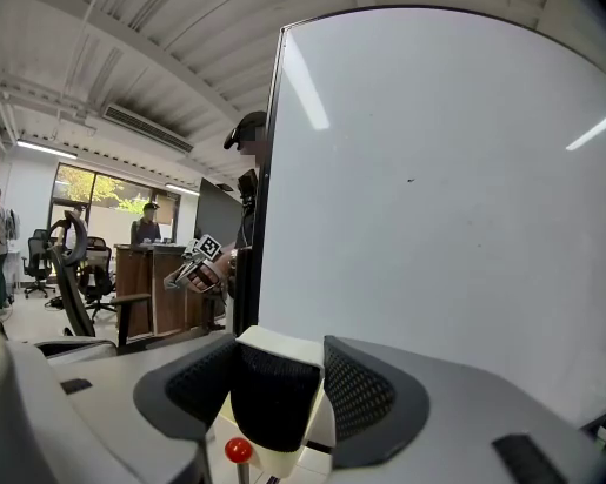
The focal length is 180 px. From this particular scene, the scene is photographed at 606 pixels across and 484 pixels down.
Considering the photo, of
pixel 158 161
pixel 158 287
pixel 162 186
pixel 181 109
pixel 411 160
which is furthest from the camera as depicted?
pixel 162 186

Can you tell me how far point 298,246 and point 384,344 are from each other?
0.166 metres

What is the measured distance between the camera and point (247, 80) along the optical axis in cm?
162.8

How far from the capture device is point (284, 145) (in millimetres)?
256

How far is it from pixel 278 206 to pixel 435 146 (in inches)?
8.96

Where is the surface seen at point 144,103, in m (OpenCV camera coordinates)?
(-2.056, -1.879, 1.447)

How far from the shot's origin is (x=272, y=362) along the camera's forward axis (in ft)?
0.276

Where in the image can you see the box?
(320, 429)

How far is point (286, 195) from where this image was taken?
0.249 m

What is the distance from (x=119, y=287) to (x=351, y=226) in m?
2.095

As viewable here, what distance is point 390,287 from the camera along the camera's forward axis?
0.198 m

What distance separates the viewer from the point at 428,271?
185 mm

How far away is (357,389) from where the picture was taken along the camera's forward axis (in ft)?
0.222

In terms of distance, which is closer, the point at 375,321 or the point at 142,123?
the point at 375,321

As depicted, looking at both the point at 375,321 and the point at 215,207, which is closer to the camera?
the point at 375,321

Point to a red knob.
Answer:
(240, 450)

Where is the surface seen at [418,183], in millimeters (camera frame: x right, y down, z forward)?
(141, -69, 194)

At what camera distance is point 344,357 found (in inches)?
3.13

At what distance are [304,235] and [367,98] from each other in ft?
0.747
